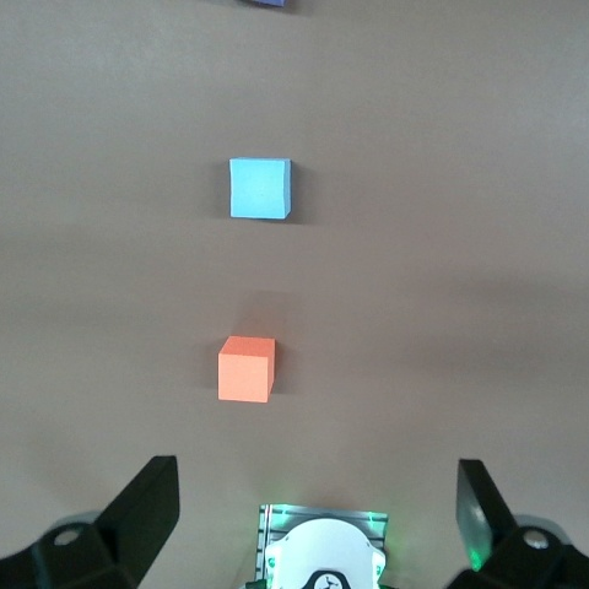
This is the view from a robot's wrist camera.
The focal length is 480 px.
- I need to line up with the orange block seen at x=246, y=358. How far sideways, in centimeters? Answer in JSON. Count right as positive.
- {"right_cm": -12}
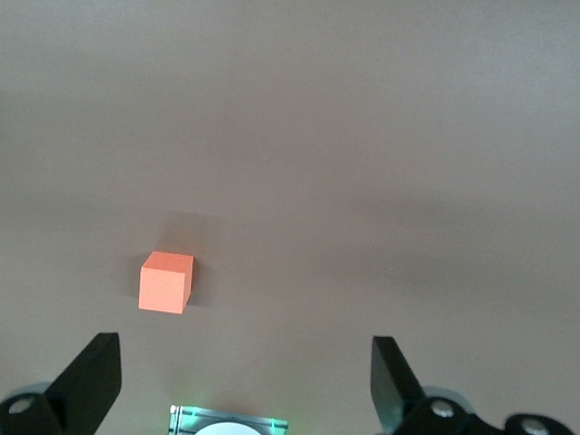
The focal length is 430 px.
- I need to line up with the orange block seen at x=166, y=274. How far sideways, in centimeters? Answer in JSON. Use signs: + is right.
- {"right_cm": -14}
